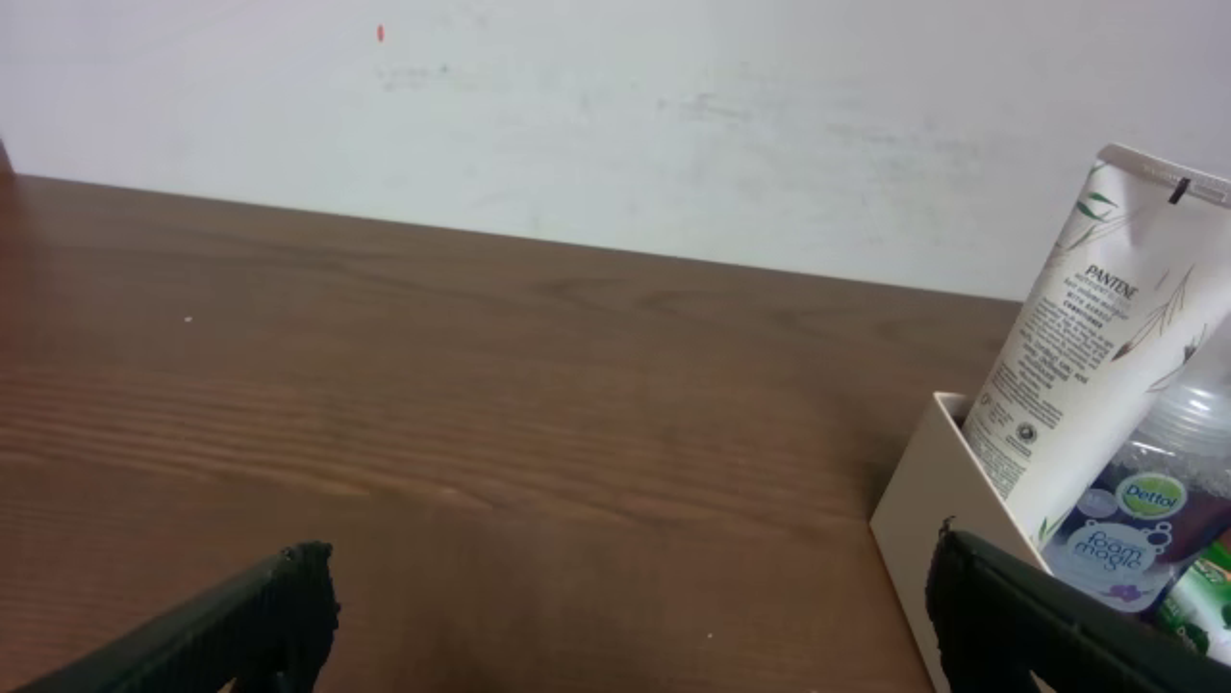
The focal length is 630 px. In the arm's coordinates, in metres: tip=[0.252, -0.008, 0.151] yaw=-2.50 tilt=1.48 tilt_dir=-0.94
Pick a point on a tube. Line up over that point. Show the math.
Tube: at (1126, 307)
Going straight down, the gripper lands: below the picture
Gap right in the picture ≈ 0.179 m
Gap up in the picture ≈ 0.131 m
Picture right, in the arm's axes = (cos(yaw), sin(yaw)) = (cos(-2.50), sin(-2.50)) = (-0.801, -0.598)
Picture up, in the arm's axes = (-sin(yaw), cos(yaw)) = (0.598, -0.801)
Move = gap right * picture right + gap up * picture up = 0.179 * (-0.801, -0.598) + 0.131 * (0.598, -0.801) = (-0.065, -0.212) m
New position = tip + move = (0.252, -0.008) + (-0.065, -0.212) = (0.187, -0.220) m
Distance to move = sqrt((-0.065)^2 + (-0.212)^2) = 0.222 m
Lined up already (within 0.02 m)? 0.222 >= 0.02, so no
